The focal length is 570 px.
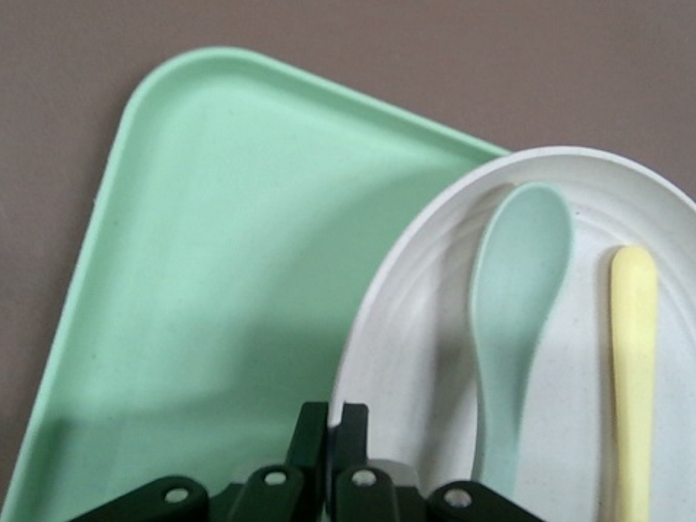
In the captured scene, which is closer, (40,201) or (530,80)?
(40,201)

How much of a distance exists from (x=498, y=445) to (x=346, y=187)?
9.8 cm

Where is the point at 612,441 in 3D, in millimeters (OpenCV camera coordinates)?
(94, 64, 198)

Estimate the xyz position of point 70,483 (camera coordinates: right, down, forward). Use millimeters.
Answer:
(-80, 64, 167)

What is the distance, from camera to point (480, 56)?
0.226m

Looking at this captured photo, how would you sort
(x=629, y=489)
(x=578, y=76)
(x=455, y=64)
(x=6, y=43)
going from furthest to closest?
(x=578, y=76) → (x=455, y=64) → (x=629, y=489) → (x=6, y=43)

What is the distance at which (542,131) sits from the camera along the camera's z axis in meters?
0.236

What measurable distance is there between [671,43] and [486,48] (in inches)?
4.34

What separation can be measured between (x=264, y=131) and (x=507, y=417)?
0.393 feet

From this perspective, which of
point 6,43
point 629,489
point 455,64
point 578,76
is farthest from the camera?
point 578,76

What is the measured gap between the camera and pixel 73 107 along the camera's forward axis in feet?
0.570

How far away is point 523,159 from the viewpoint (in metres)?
0.164

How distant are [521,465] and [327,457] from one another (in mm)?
80

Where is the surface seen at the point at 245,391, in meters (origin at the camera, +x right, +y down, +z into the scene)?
(-0.033, 0.042, 0.185)

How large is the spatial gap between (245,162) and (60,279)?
6.6 cm

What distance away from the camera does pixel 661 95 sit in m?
0.262

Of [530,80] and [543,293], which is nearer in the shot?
[543,293]

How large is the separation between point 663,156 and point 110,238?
0.242m

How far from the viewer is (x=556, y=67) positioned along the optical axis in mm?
240

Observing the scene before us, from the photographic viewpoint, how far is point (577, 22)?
9.66 inches

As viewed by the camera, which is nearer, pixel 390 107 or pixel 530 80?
pixel 390 107

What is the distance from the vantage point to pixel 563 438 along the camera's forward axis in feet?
0.630

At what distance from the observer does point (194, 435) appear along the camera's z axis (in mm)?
179
